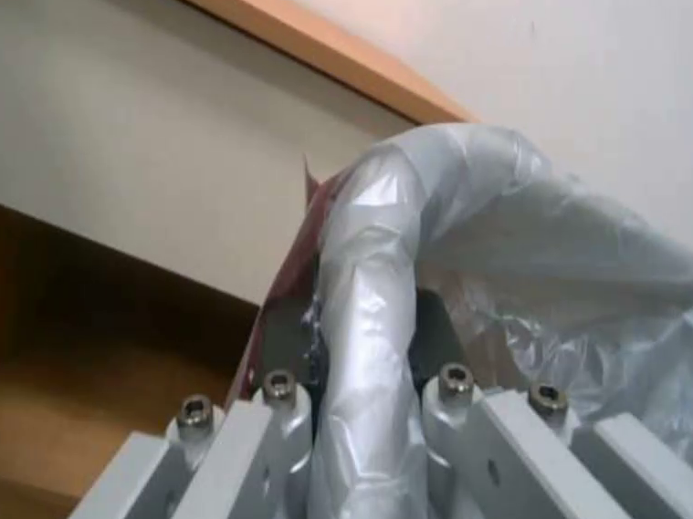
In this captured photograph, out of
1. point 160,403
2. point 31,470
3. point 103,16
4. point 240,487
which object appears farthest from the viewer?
point 160,403

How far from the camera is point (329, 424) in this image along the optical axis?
3.85 inches

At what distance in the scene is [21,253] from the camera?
1.474ft

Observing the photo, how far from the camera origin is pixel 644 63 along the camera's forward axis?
70.2 cm

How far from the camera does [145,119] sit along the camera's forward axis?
0.987ft

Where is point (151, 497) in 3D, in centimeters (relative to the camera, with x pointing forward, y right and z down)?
(8.1, -3.7, 3.4)

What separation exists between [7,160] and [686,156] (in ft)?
3.051

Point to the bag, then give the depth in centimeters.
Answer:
(367,358), 10.3 centimeters

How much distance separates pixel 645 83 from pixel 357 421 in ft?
2.621

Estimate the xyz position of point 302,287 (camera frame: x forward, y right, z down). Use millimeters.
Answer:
(136, -14, 7)

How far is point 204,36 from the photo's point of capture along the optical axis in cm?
28.8

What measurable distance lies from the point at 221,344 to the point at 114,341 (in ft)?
0.496

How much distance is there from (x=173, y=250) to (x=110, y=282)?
0.372 metres

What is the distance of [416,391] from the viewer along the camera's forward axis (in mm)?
109

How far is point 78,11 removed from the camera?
272 mm

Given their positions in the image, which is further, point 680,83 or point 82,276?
point 680,83

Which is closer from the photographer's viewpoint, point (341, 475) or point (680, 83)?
point (341, 475)

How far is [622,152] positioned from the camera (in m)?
0.752
